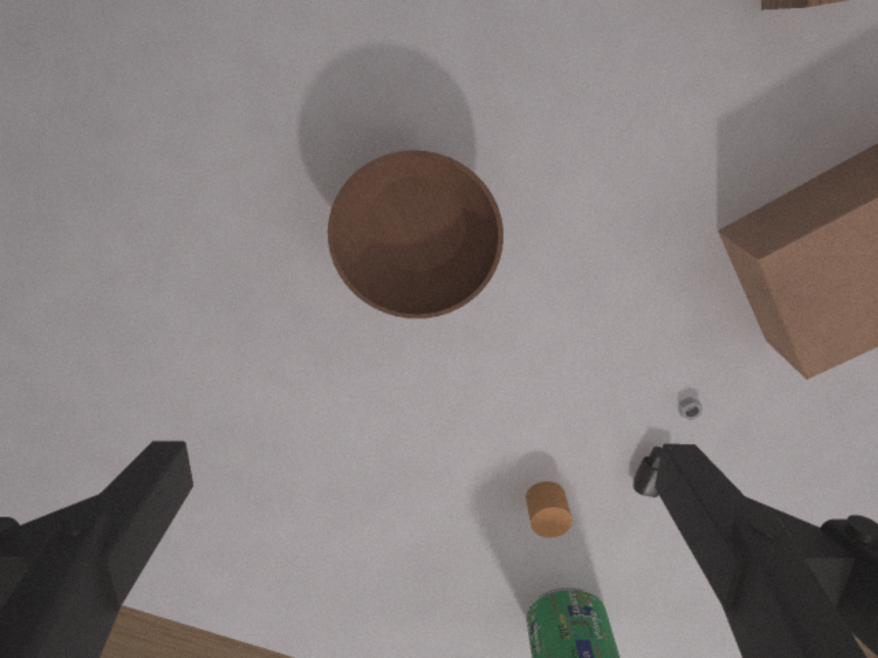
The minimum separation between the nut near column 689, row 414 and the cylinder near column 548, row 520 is 0.098 metres.
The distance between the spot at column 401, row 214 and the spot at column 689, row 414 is 0.232 metres.
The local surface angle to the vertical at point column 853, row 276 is 90 degrees.
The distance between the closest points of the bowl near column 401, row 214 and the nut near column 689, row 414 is 0.169 metres.
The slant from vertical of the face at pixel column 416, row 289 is 37 degrees.
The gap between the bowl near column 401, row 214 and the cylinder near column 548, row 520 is 0.167 metres.
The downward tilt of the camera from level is 62 degrees.
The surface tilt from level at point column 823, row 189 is 90 degrees.
